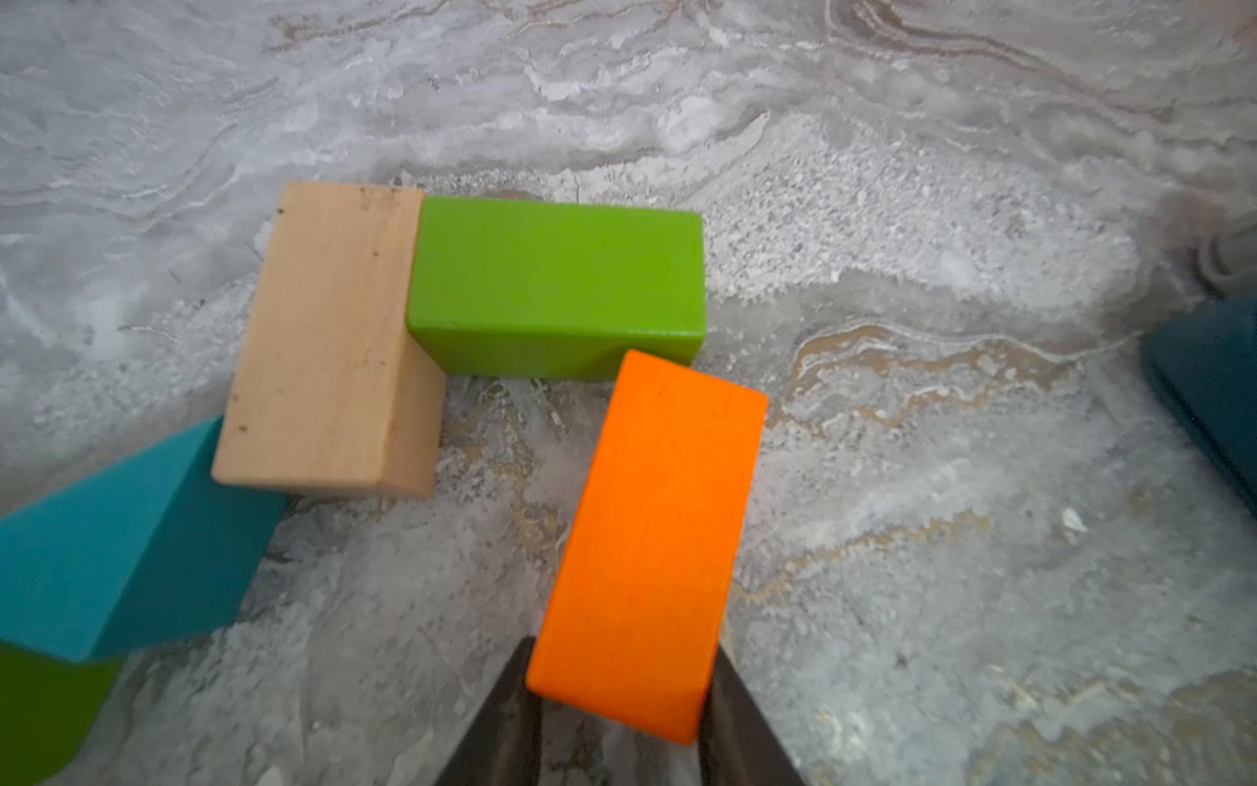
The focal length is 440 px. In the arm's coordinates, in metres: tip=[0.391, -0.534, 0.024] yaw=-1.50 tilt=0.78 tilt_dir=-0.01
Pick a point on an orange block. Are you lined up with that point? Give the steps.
Orange block: at (652, 545)
Going straight down, the gripper lands at: (617, 651)
Offset right in the image: about 0.003 m
Offset up in the image: about 0.020 m
Image right, in the arm's axes = (cos(yaw), sin(yaw)) = (cos(-1.50), sin(-1.50)) = (0.071, -0.997)
Image up, in the arm's axes = (-sin(yaw), cos(yaw)) = (0.997, 0.071)
Move = offset right * image right + offset up * image up = 0.003 * (0.071, -0.997) + 0.020 * (0.997, 0.071) = (0.020, -0.002) m
Target = tip + move = (0.391, -0.534) + (0.020, -0.002) = (0.411, -0.536) m
Length of the move = sqrt(0.020^2 + (-0.002)^2) = 0.02010 m
Lined up (within 0.02 m)? 0.02010 >= 0.02, so no
